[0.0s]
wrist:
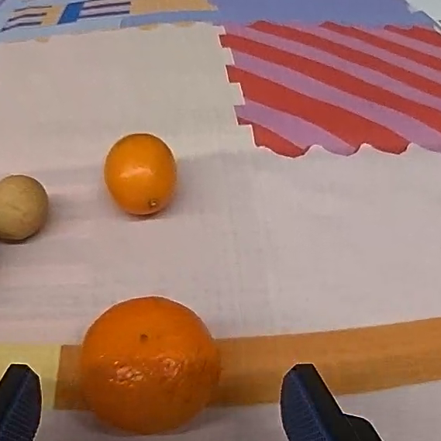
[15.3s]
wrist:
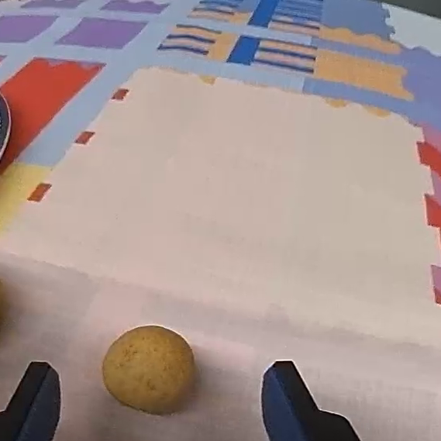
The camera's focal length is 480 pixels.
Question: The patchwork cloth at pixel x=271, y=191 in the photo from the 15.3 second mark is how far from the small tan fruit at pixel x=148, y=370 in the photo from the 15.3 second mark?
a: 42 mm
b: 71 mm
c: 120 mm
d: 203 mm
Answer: c

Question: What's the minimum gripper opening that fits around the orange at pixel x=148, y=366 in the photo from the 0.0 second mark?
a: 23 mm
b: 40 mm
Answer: b

